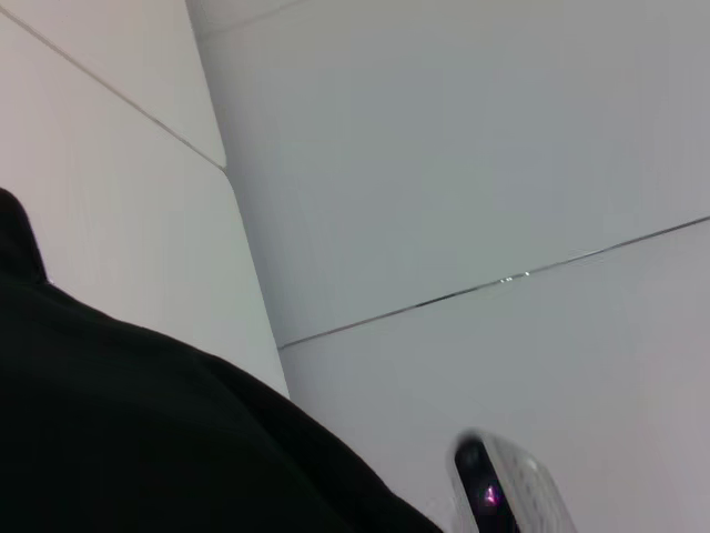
Input: Of the point at (703, 305) and the point at (67, 273), is the latter farther from the camera?
Output: No.
Input: depth of the point at (604, 460)
(in millimetres) Roughly is fine.
Output: 664 mm.
Input: What depth does the camera see the point at (379, 297) at in millimetres? Roughly is fine.
Output: 705 mm.
Input: I'd like the distance from the camera to the point at (667, 169). (in millimetres) Roughly is fine.
Output: 662 mm.
Input: How far is the point at (374, 72) from where the picture was taken in millimetres? Roughly is fine.
Output: 716 mm.
Input: How far is the point at (224, 48) from where the picture was taken in millimetres? Roughly is fine.
Output: 746 mm.
Input: how far is it the point at (604, 460) to the point at (703, 305)
(in millimetres) Roughly is fine.
Output: 177 mm.
Input: distance the point at (374, 72) and the point at (224, 48)
(in millimetres) Roughly is fine.
Output: 170 mm.
